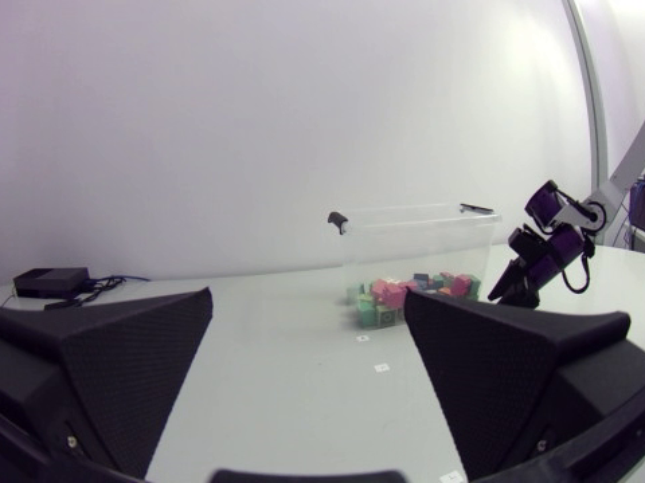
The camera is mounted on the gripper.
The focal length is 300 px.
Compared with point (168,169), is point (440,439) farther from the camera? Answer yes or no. No
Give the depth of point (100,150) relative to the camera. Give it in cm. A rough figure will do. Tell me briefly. 65 cm.
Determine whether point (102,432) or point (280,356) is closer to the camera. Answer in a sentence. I'd say point (102,432).
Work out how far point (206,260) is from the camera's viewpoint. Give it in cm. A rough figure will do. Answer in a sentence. Its depth is about 77 cm.
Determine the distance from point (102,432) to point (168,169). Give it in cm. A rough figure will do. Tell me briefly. Around 78 cm.
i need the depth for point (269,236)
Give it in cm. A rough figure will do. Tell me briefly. Maybe 79 cm.
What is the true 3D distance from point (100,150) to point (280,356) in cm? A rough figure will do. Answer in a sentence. The distance is about 72 cm.
